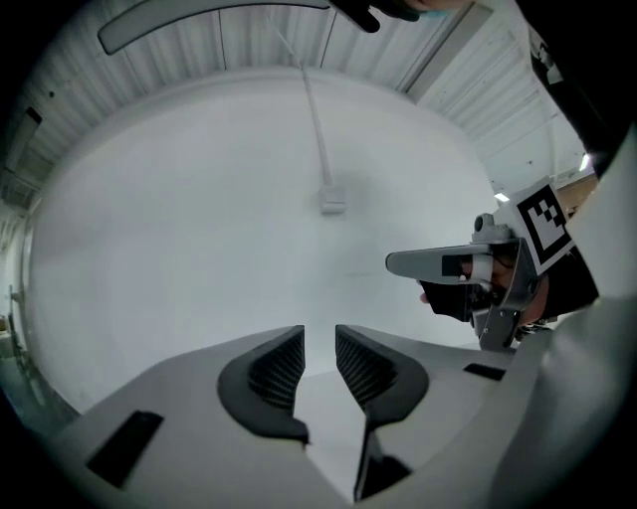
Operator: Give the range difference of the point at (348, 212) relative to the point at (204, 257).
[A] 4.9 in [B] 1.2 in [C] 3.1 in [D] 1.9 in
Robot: [A]
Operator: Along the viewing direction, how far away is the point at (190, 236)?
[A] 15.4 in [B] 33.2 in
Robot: [A]
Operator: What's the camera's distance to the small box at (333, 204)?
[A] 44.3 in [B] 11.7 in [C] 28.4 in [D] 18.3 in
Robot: [D]
